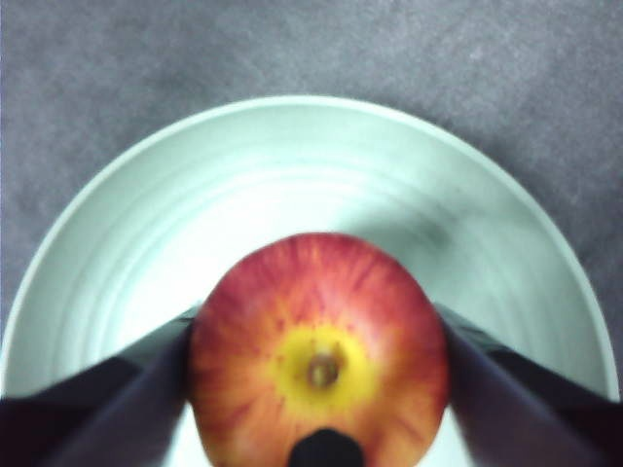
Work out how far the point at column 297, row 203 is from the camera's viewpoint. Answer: 0.165 m.
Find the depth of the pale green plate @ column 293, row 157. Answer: 0.158 m.
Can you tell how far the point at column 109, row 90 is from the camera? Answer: 0.178 m.
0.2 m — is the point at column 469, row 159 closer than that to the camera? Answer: Yes.
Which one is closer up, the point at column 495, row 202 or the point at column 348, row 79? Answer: The point at column 495, row 202.
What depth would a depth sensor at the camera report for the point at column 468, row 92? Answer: 0.166 m.
